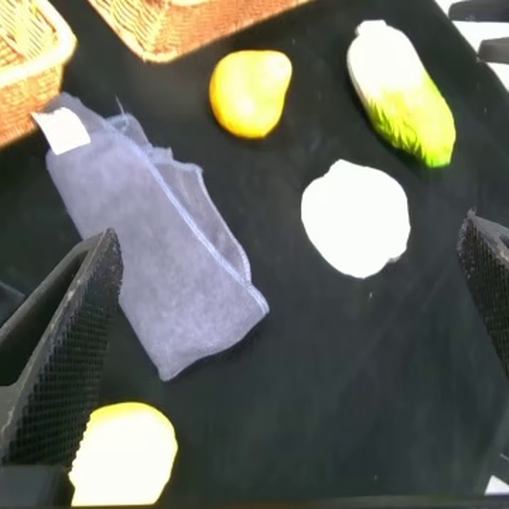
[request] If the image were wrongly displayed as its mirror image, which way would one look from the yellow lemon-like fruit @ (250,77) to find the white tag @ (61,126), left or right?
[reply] right
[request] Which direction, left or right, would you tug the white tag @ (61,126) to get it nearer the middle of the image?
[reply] right
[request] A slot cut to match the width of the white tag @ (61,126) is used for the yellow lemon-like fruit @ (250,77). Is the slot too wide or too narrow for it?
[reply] too narrow
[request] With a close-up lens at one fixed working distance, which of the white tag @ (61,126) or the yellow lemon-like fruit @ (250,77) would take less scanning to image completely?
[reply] the white tag
